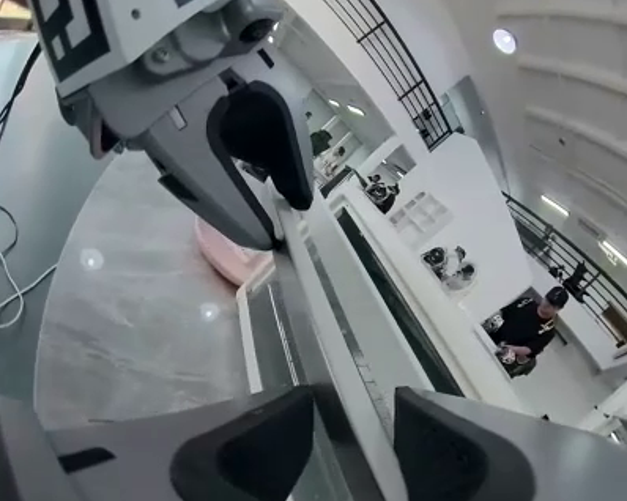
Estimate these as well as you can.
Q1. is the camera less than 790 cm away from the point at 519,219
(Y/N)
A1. Y.

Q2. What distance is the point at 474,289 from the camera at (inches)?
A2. Around 122 in.

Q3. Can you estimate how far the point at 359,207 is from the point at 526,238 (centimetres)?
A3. Around 575 cm.

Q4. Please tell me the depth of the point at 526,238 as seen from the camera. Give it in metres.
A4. Around 3.87 m.

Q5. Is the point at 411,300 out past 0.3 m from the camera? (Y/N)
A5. N.

